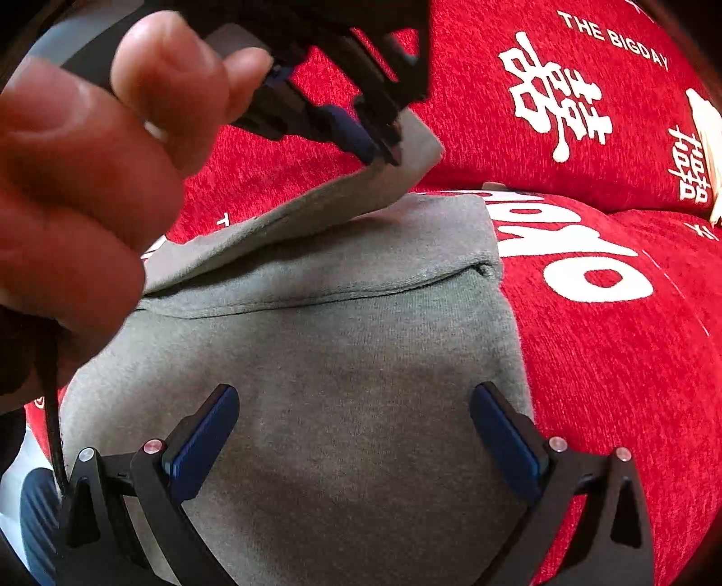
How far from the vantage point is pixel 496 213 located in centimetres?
25.4

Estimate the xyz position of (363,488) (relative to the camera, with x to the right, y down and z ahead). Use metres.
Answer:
(0.003, 0.068, 0.089)

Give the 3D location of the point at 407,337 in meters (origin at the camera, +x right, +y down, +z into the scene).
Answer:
(0.027, 0.015, 0.138)

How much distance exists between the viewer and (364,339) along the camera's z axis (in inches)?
5.65

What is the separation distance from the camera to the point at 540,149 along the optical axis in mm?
252

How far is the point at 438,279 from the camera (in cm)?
15.7

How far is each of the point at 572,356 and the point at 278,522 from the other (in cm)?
15.6

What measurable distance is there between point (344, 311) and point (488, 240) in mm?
111

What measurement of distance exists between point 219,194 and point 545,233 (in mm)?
456

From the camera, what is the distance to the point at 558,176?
269 mm

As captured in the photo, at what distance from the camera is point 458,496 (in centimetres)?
7.9

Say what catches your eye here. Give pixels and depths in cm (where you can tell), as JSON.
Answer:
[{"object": "red sofa cover", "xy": [609, 338]}, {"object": "small grey garment", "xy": [343, 352], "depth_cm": 14.0}]

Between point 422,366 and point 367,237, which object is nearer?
point 422,366

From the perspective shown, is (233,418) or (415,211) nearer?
(233,418)

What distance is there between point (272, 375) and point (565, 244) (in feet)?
0.821

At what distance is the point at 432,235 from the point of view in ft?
0.620

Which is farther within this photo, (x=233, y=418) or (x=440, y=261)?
(x=440, y=261)

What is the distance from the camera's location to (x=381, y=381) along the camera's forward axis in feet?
0.402
